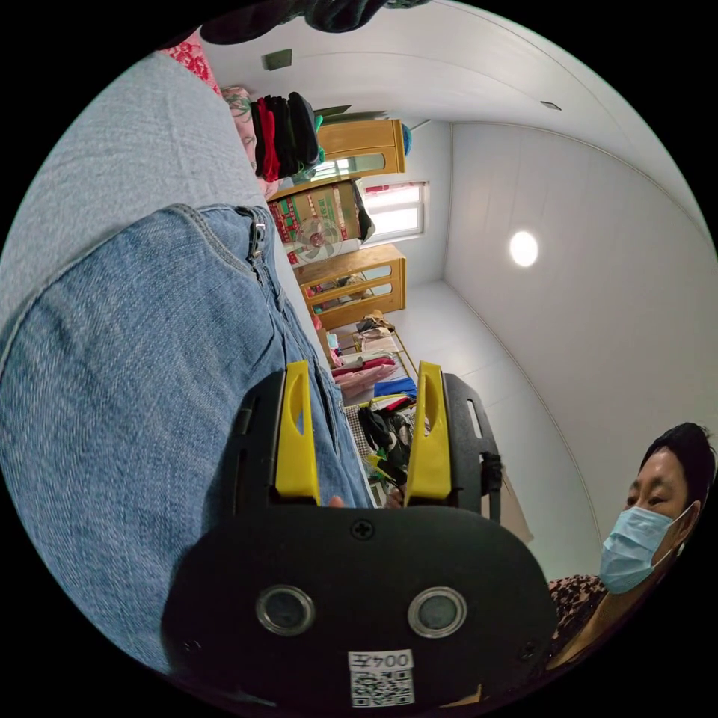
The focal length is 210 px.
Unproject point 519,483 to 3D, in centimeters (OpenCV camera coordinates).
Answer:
(202.1, 153.4, 202.1)

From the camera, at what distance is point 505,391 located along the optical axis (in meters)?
2.752

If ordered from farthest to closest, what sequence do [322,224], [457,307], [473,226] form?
[457,307] → [473,226] → [322,224]

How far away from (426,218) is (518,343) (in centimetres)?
274.1

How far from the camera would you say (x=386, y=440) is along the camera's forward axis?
169.1 cm

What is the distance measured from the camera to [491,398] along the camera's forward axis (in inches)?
107.71

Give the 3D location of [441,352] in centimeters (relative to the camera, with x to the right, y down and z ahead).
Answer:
(126.7, -20.7, 329.0)

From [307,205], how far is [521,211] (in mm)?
2699

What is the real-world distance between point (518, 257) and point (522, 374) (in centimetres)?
180.7

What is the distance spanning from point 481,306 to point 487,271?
0.687 metres

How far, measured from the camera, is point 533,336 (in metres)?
2.457

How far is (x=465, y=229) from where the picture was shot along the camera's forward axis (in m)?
2.991

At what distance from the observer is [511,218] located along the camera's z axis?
2.008 metres

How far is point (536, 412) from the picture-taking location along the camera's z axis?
2470 mm

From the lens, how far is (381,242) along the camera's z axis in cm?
352.6

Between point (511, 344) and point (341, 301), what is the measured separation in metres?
3.044

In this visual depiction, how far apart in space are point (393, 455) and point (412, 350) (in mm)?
1889

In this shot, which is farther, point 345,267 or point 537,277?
point 345,267

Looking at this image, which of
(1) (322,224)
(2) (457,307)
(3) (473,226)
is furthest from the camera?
(2) (457,307)

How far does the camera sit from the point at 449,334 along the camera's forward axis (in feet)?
11.433

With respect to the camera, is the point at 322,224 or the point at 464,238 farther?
the point at 464,238

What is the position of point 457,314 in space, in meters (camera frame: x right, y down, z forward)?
(1.789, -0.973, 3.732)

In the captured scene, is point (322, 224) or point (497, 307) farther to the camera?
point (497, 307)
